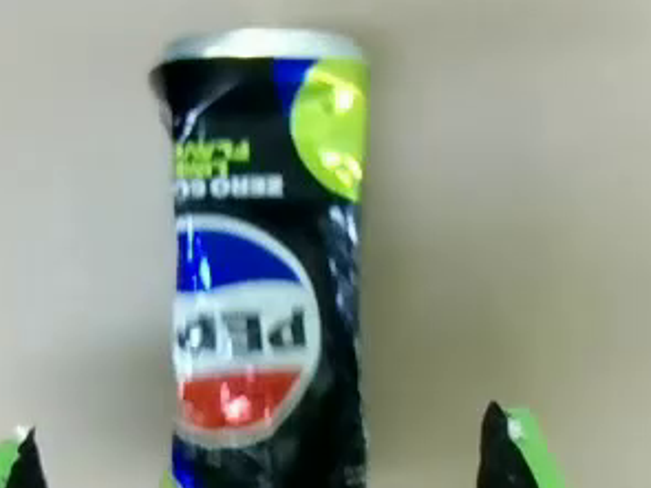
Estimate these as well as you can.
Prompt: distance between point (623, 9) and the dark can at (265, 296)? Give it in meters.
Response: The distance from point (623, 9) to the dark can at (265, 296) is 0.13 metres.

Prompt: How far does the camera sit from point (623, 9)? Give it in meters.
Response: The picture puts point (623, 9) at a depth of 0.21 metres.

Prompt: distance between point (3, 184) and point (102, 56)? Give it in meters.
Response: Measured point to point, point (3, 184) and point (102, 56) are 0.04 metres apart.

